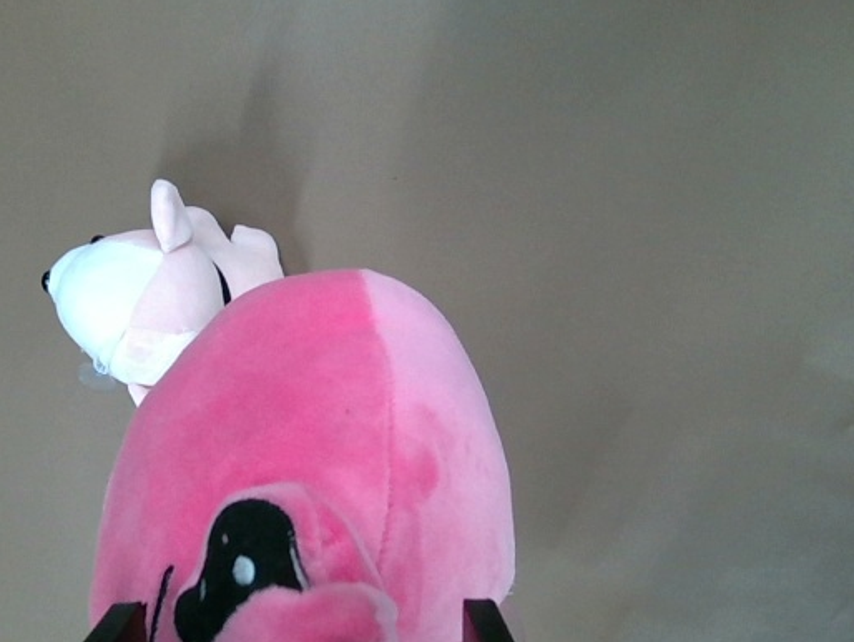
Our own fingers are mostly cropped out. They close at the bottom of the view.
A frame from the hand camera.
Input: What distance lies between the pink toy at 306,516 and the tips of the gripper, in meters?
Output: 0.044 m.
